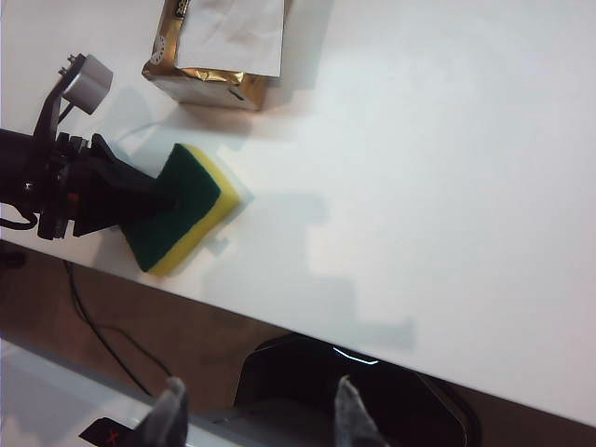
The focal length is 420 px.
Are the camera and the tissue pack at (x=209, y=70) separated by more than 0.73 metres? No
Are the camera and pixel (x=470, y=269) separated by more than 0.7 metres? No
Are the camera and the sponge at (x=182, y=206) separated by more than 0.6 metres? No
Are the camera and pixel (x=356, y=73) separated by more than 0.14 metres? Yes
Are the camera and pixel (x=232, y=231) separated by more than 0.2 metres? Yes
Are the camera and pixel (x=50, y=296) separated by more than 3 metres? No
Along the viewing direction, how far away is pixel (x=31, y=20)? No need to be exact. Depth: 0.55 metres.
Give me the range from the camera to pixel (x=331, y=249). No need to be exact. Maybe 0.33 metres.
